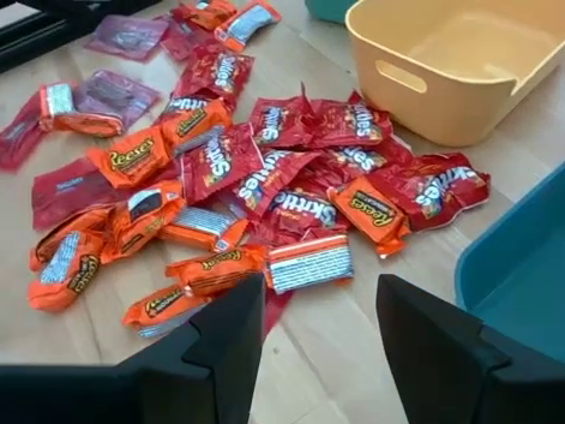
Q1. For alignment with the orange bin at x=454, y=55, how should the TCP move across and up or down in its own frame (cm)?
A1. 15.4 cm to the right, then 7.1 cm up

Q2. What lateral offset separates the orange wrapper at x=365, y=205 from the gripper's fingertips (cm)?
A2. 4.6 cm to the right

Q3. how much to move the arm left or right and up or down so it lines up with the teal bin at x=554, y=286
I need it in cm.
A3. 16.1 cm to the right, then 7.2 cm down

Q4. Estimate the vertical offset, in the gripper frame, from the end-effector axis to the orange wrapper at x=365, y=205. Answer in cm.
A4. 3.5 cm down

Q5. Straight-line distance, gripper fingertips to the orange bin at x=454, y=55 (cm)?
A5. about 36.0 cm

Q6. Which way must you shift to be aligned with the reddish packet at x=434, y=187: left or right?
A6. right

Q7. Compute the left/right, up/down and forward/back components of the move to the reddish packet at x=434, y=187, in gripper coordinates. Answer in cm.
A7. 9.7 cm to the right, then 2.3 cm down, then 17.6 cm forward

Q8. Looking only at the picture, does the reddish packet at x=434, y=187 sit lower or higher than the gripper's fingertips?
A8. higher

